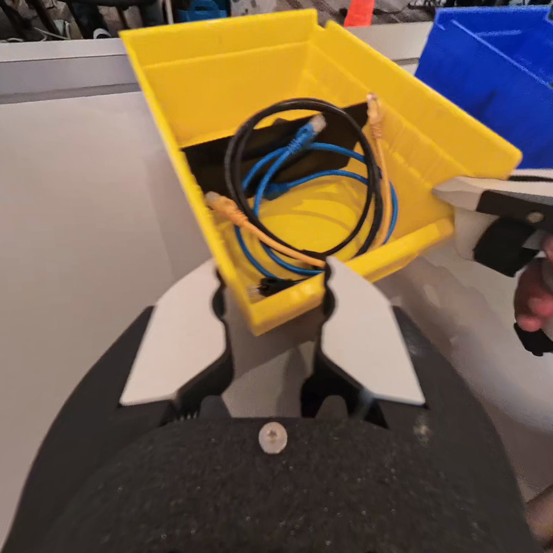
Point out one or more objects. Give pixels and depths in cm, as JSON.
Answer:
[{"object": "yellow bin", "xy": [224, 30], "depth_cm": 23.2}, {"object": "black divider", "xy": [209, 167], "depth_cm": 20.7}, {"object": "blue bin", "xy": [493, 75], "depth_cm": 26.6}]

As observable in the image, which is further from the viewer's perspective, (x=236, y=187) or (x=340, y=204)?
(x=340, y=204)

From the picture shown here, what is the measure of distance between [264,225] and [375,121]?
0.470 feet

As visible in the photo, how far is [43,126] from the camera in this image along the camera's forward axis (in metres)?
0.30

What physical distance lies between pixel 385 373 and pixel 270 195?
0.737 feet

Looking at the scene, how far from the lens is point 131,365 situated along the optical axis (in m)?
0.07

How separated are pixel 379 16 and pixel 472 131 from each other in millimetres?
3432

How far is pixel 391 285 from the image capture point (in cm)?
23.3

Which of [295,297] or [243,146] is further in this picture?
[243,146]

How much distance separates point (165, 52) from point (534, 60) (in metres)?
0.55

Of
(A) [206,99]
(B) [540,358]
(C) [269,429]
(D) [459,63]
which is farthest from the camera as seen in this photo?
(D) [459,63]

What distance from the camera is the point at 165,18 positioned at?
1.52 meters

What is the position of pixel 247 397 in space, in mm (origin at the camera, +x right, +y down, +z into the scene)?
(-23, 94, 180)

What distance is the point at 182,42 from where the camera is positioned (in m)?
0.22

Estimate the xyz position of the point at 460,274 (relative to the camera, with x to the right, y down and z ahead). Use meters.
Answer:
(0.195, -0.003, 0.245)

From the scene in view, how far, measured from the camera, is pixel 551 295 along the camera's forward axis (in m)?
0.15

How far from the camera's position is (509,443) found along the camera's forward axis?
17.8cm

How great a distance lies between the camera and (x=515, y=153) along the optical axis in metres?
0.16
